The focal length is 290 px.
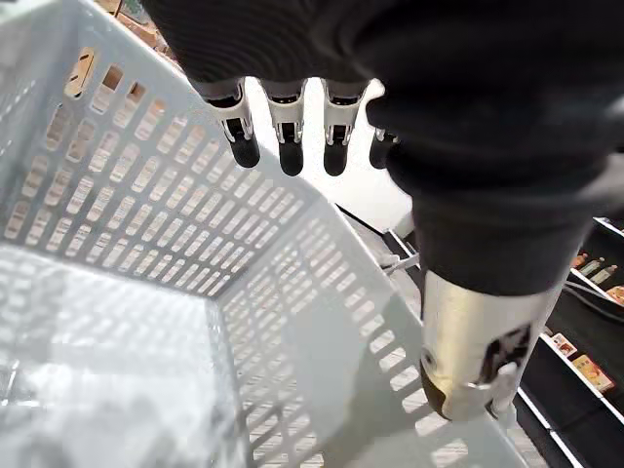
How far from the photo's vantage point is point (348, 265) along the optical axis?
271mm

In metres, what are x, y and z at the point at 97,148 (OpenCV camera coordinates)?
(-0.167, -0.070, 0.222)

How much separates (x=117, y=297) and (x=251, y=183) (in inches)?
6.58

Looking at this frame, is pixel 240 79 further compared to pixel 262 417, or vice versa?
pixel 262 417

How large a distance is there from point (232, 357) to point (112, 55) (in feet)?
0.93

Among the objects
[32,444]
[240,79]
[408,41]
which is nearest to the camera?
[408,41]

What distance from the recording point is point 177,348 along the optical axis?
294 mm

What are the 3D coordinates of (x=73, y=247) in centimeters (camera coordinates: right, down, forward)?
(-21.9, 0.4, 26.2)

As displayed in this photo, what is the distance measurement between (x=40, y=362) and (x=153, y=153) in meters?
0.17

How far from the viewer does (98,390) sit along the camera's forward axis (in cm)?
23.0

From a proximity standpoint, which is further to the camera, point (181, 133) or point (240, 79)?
point (181, 133)

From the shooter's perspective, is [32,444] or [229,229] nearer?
[32,444]

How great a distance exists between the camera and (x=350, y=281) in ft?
0.86

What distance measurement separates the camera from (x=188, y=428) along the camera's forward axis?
254 mm

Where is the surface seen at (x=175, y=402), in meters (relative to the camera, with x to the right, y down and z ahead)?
(-0.128, 0.140, 0.261)

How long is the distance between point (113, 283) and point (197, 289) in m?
0.08

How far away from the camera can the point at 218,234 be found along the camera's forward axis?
0.31 m

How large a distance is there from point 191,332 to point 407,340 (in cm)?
22.6

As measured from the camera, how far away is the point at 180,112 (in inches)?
8.95

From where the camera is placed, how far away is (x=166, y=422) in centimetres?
24.7

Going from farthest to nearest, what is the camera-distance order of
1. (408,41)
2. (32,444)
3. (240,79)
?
1. (32,444)
2. (240,79)
3. (408,41)

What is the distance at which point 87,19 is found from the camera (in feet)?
0.58

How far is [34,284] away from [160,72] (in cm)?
19.7
